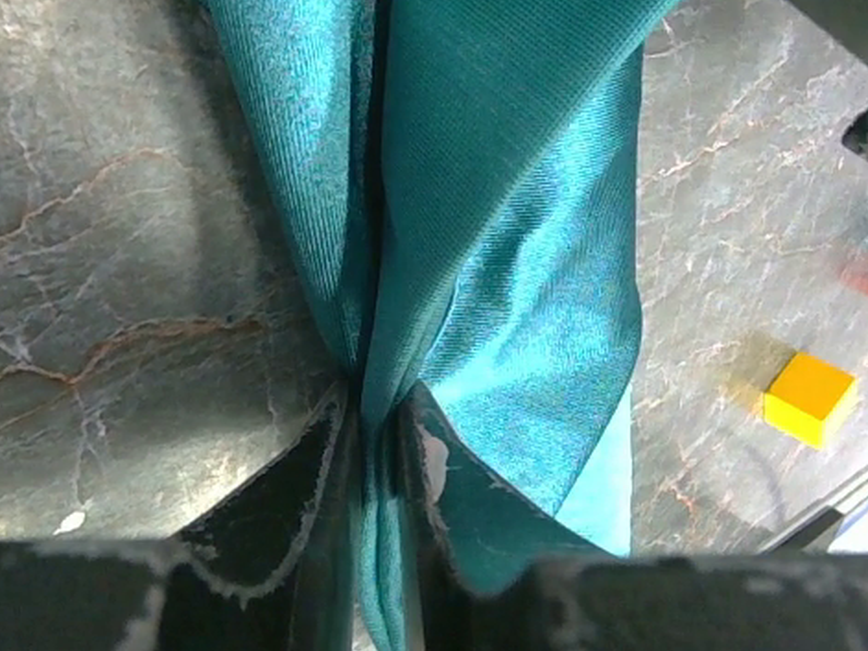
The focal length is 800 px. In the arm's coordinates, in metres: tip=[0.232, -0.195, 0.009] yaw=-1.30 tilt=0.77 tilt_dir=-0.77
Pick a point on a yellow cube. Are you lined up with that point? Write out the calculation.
Yellow cube: at (809, 397)
Where the gripper would land if it went straight down: (356, 386)
Gap right in the picture ≈ 0.225 m
Gap up in the picture ≈ -0.108 m
Picture right, in the arm's axes = (cos(yaw), sin(yaw)) = (cos(-1.30), sin(-1.30)) = (0.267, -0.964)
Picture up, in the arm's axes = (-sin(yaw), cos(yaw)) = (0.964, 0.267)
Move = gap right * picture right + gap up * picture up = 0.225 * (0.267, -0.964) + (-0.108) * (0.964, 0.267) = (-0.044, -0.246) m
New position = tip + move = (0.232, -0.195) + (-0.044, -0.246) = (0.188, -0.441) m
Length of the move = sqrt((-0.044)^2 + (-0.246)^2) = 0.250 m
Lined up (within 0.02 m)? 0.250 >= 0.02, so no
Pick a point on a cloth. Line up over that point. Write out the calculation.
Cloth: at (434, 76)
Where the gripper would land if it went straight down: (356, 386)
Gap right in the picture ≈ 0.006 m
Gap up in the picture ≈ 0.060 m
Picture right, in the arm's axes = (cos(yaw), sin(yaw)) = (cos(-1.30), sin(-1.30)) = (0.267, -0.964)
Picture up, in the arm's axes = (-sin(yaw), cos(yaw)) = (0.964, 0.267)
Move = gap right * picture right + gap up * picture up = 0.006 * (0.267, -0.964) + 0.060 * (0.964, 0.267) = (0.059, 0.010) m
New position = tip + move = (0.232, -0.195) + (0.059, 0.010) = (0.291, -0.185) m
Length of the move = sqrt(0.059^2 + 0.010^2) = 0.060 m
Lined up already (within 0.02 m)? 0.060 >= 0.02, so no
